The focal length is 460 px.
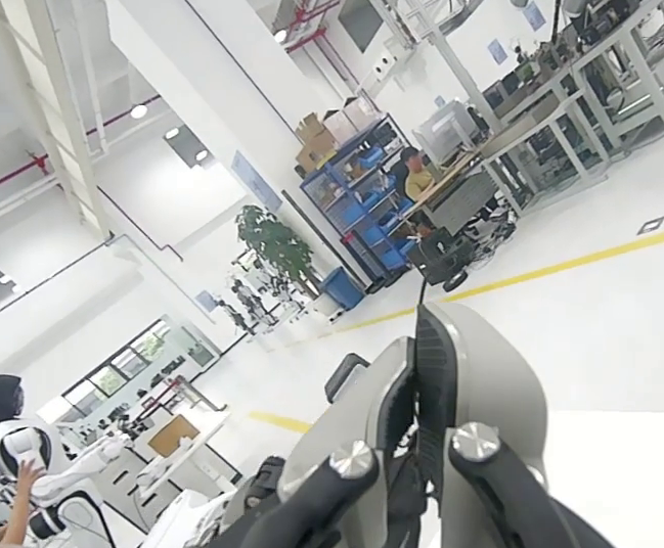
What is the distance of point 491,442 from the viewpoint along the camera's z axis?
0.250 ft

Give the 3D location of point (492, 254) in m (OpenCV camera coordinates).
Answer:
(1.380, -0.157, 3.739)

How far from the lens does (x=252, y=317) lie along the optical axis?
6.42 metres

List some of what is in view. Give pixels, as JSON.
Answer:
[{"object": "thin black zip tie", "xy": [425, 289]}]

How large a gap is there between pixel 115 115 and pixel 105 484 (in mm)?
5411

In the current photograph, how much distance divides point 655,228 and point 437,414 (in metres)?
2.65

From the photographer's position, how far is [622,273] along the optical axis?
2047mm

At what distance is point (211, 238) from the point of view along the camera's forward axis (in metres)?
6.86

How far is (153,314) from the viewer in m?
6.58

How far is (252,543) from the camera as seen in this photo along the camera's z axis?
70mm

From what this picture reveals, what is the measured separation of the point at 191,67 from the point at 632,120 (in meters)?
4.05

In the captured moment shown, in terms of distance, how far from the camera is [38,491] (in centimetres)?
231.2

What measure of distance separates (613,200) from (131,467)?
3446mm

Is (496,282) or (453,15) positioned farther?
(453,15)

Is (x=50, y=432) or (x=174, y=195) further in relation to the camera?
(x=174, y=195)

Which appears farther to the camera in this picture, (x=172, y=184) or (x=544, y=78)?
(x=172, y=184)

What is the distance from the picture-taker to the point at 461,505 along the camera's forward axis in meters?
0.08

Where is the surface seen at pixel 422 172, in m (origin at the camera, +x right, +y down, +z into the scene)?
(0.888, -0.933, 4.370)
